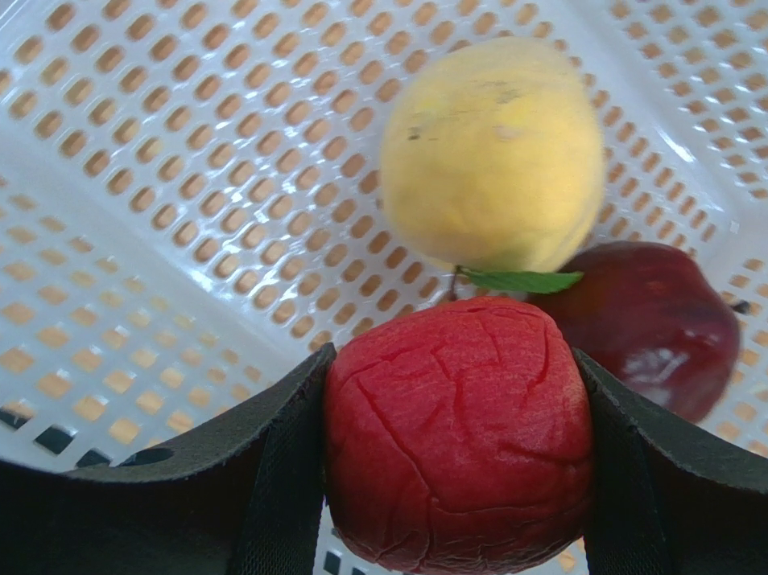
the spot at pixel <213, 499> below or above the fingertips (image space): Below.
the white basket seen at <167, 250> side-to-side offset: Left by 11 cm.
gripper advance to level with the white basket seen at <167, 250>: 6 cm.
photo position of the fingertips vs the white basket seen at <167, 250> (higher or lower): Lower.
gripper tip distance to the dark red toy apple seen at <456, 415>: 5 cm.
